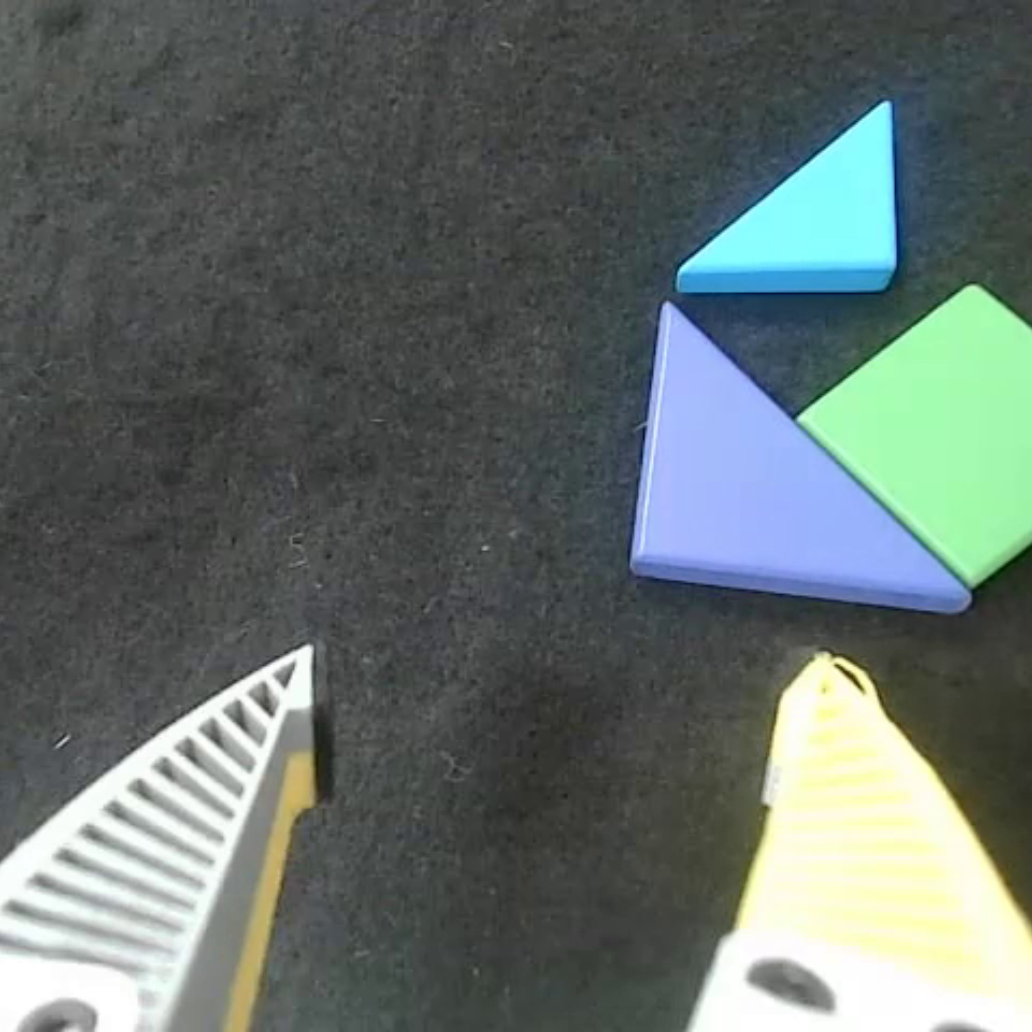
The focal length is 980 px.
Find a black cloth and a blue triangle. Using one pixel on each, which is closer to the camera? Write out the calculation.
Black cloth: at (216, 327), depth ≈ 19.1 cm
Blue triangle: at (822, 235), depth ≈ 16.1 cm
Depths: 16.1 < 19.1
Closer: blue triangle
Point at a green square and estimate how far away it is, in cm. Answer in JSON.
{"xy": [957, 424], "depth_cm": 14.4}
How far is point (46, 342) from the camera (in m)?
0.198
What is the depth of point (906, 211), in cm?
16.8
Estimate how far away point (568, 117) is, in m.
0.190
